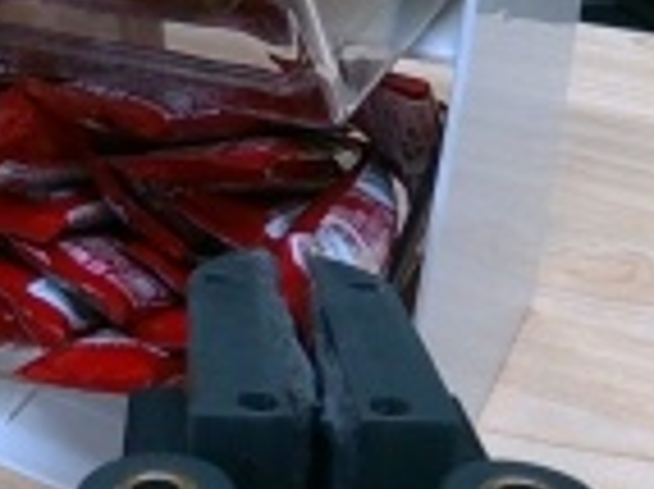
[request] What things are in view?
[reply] Red packets, a clear-fronted container, gripper jaws, a wooden surface
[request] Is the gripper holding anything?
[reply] It seems to be pinching or touching a red and white packet at its jaw tips, though the grip isn't fully clear.
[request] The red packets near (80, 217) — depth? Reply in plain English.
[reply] 181 millimeters, roughly.
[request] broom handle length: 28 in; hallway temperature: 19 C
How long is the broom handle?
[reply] 28 in
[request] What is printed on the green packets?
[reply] The packets are red, not green, and their print is too blurry to read.
